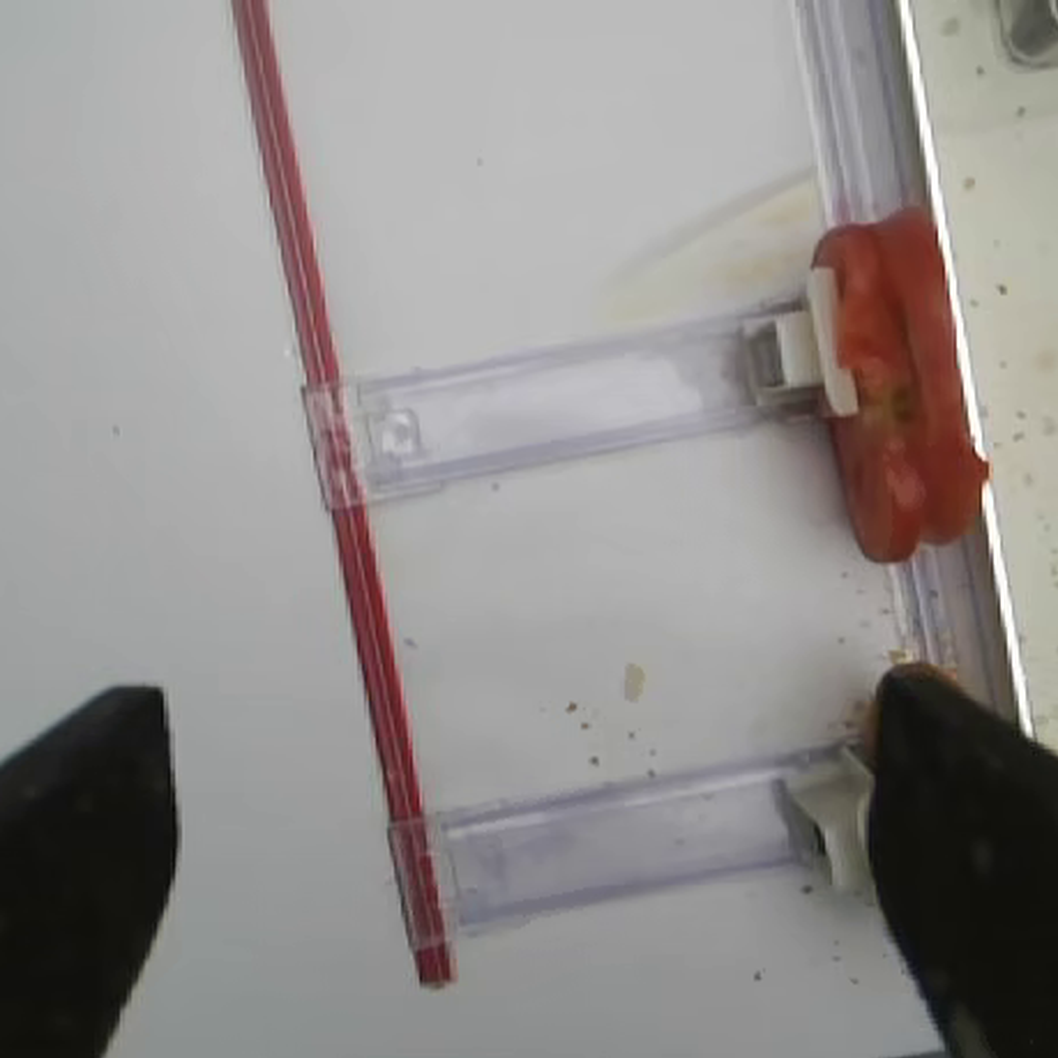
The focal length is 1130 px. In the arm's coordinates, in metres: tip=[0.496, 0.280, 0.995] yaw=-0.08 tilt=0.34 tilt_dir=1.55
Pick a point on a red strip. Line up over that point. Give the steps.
Red strip: pixel (266, 81)
Spot straight below the gripper: (529, 562)
Gap right in the image: about -0.078 m
Gap up in the image: about 0.146 m
Image right, in the arm's axes = (cos(yaw), sin(yaw)) = (cos(-0.08), sin(-0.08)) = (0.997, -0.080)
Image up, in the arm's axes = (-sin(yaw), cos(yaw)) = (0.080, 0.997)
Move = gap right * image right + gap up * image up = -0.078 * (0.997, -0.080) + 0.146 * (0.080, 0.997) = (-0.066, 0.152) m
Target = tip + move = (0.496, 0.280) + (-0.066, 0.152) = (0.430, 0.432) m
Length of the move = sqrt((-0.066)^2 + 0.152^2) = 0.166 m
Lined up already (within 0.02 m)? 0.166 >= 0.02, so no
